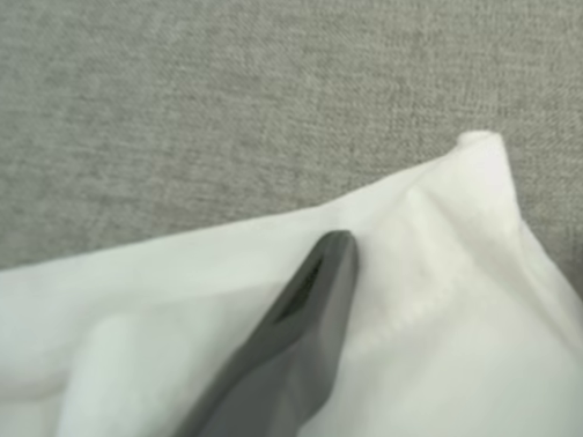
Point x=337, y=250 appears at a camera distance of 4 inches.
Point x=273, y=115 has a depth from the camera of 5 inches.
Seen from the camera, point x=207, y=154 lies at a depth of 5 inches.
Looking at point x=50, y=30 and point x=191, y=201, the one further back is point x=50, y=30.
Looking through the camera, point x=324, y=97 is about 5 inches away.
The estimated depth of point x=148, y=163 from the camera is 5 inches.
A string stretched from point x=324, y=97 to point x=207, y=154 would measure 1 inch.
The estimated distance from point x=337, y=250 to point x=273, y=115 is 2 inches.
